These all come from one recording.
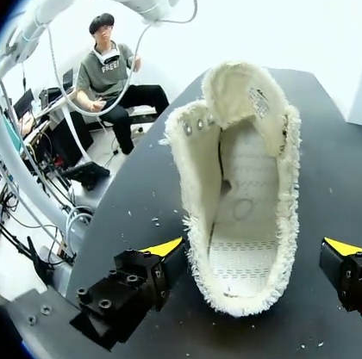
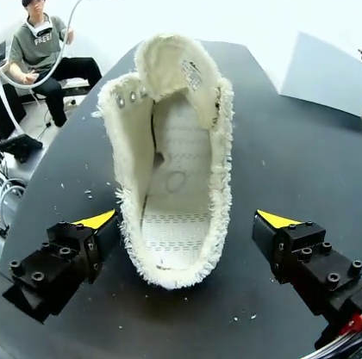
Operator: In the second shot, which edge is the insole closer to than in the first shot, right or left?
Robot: Left.
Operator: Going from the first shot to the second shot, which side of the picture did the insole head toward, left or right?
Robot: Left.
